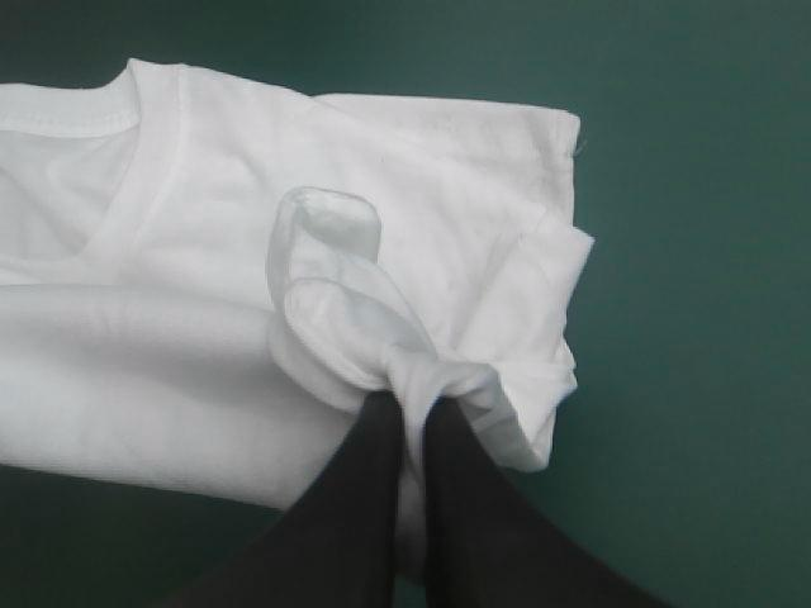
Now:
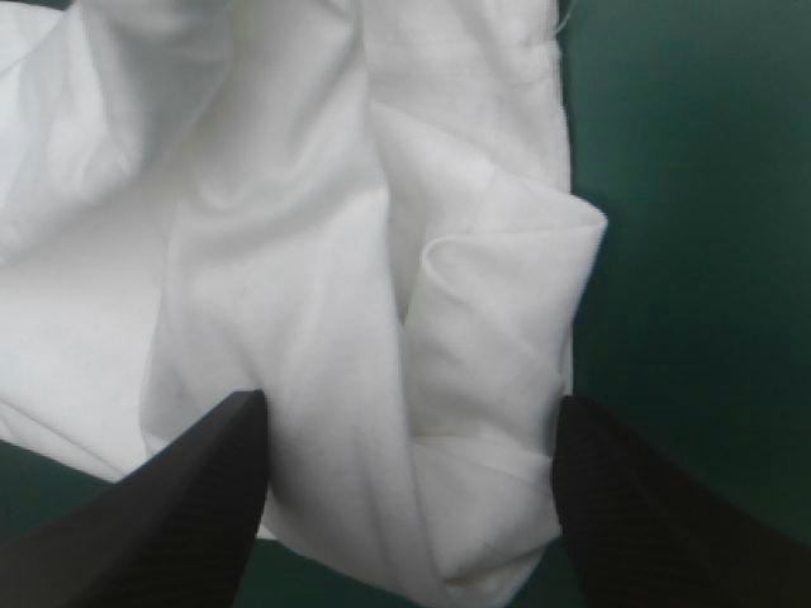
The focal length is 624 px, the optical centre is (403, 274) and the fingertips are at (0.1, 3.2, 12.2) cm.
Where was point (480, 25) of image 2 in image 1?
[544, 144]
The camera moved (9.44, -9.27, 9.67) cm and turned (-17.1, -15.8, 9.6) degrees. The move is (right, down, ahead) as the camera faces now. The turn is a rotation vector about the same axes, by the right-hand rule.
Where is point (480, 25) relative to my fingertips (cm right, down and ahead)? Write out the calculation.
Match in image 1: (544, 144)
Lens distortion: small
Without the rotation = (544, 144) rotated by (17.1, 15.8, -9.6) degrees = (727, -145)
Shift in x = 727 − 480 = 247 px
Pixels from centre = 727 − 403 = 324 px
Depth = (focal length × move right − pixels from centre × move ahead) ÷ shift = (624 × 9.44 − 324 × 9.67) ÷ 247 = (5890.56 − 3133.08) ÷ 247 = 2757.48 ÷ 247 = 11.2 cm
Right of the camera = (x − centre x) × depth ÷ focal length = (480 − 403) × 11.2 ÷ 624 = 1.4 cm
Down from the camera = (y − centre y) × depth ÷ focal length = (25 − 274) × 11.2 ÷ 624 = -4.5 cm
From the fingertips = (right, down, depth) − fingertips = (1.4, -4.5, 11.2) − (0.1, 3.2, 12.2) = (1.3, -7.7, -1.0) cm
Is that point where the fingertips would close? no
